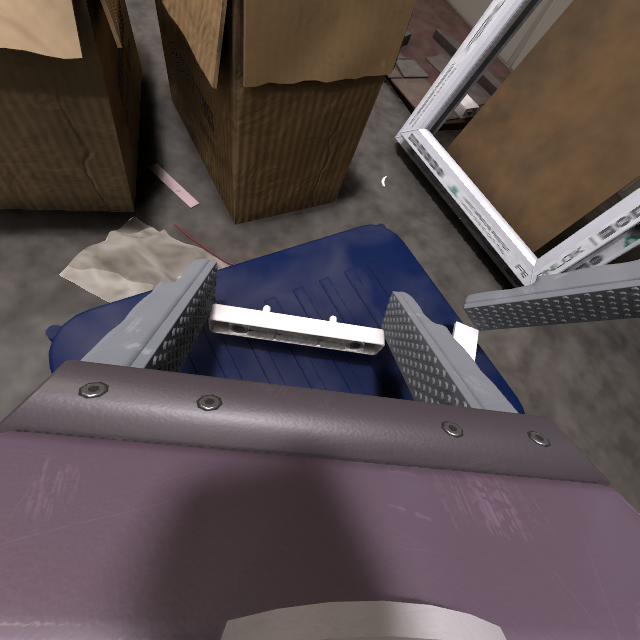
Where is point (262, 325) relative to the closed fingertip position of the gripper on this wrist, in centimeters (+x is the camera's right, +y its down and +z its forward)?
(-2.0, 1.5, -1.1)

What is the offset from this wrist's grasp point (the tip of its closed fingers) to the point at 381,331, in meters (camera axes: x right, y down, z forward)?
(0.042, 0.018, 0.002)

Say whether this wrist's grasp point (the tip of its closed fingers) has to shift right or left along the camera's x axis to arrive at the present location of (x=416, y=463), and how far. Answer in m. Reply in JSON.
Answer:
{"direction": "right", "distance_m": 0.026}

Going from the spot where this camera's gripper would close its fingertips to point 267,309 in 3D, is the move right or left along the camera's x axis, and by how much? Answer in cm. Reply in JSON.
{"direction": "left", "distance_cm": 2.0}

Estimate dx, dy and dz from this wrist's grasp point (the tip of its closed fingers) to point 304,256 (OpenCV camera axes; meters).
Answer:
(-0.002, -0.031, 0.052)

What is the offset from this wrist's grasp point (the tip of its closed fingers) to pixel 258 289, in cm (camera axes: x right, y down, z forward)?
(-3.0, -0.7, 3.2)

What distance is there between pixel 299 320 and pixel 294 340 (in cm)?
1.4

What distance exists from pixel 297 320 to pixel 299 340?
0.048 feet

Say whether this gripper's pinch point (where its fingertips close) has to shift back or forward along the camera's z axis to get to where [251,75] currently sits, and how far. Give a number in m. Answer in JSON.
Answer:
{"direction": "forward", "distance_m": 0.115}

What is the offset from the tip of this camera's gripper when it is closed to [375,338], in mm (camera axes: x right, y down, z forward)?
(38, 22, -1)

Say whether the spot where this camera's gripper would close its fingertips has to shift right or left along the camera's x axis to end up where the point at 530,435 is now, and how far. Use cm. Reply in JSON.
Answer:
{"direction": "right", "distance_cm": 5.5}

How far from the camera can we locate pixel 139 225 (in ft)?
1.47

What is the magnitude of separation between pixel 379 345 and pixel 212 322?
89mm

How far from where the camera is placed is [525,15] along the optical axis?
1.614 feet

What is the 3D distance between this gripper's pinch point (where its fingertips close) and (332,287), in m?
0.05

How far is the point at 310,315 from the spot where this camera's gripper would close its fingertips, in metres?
0.03

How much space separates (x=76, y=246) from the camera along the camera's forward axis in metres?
0.42

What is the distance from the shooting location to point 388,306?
0.19 meters

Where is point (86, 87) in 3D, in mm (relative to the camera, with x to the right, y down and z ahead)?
(-212, -211, 315)

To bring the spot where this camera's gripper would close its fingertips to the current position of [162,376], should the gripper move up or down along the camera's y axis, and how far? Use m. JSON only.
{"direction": "down", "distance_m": 0.024}
